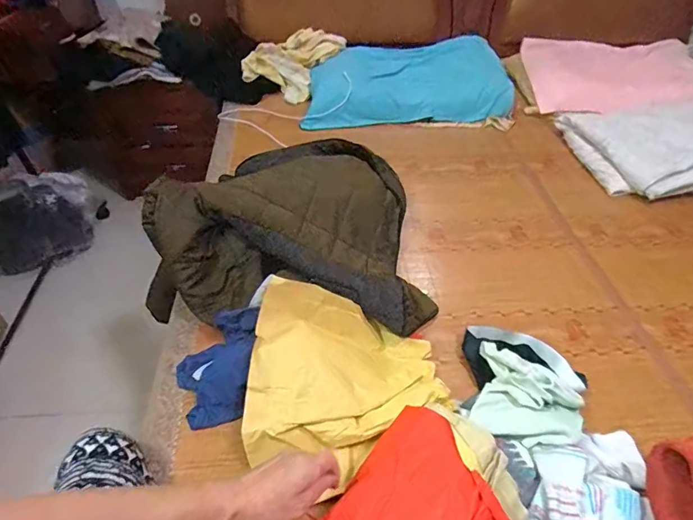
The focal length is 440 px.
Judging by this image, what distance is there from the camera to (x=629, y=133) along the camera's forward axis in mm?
1238

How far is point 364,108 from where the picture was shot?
1.369 m

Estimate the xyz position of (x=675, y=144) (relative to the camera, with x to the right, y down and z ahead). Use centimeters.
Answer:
(88.7, -31.2, 118.7)

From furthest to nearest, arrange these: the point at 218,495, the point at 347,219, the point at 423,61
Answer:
1. the point at 423,61
2. the point at 347,219
3. the point at 218,495

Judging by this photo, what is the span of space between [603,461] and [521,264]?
17.32 inches

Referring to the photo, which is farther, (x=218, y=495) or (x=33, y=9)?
(x=33, y=9)

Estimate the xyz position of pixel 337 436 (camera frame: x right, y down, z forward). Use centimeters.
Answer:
(-1.3, 25.6, 63.8)

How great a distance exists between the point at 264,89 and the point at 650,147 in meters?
1.180

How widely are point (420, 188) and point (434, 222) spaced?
4.69 inches

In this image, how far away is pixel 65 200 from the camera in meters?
1.436

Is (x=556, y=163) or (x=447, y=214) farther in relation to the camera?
(x=556, y=163)

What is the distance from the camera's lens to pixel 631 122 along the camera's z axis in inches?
50.07

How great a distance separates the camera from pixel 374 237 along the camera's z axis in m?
0.927

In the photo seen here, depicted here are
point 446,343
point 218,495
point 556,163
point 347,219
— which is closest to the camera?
point 218,495

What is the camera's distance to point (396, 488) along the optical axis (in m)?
0.474

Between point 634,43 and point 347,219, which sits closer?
point 347,219

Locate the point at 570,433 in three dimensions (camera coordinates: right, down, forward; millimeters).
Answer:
(306, 237, 602)

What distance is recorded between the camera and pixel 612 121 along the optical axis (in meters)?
1.279

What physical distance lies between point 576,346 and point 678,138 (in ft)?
2.639

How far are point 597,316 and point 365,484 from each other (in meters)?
0.606

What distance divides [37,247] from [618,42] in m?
2.103

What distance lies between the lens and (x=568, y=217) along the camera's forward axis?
42.52 inches

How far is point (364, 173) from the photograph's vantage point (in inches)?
39.63
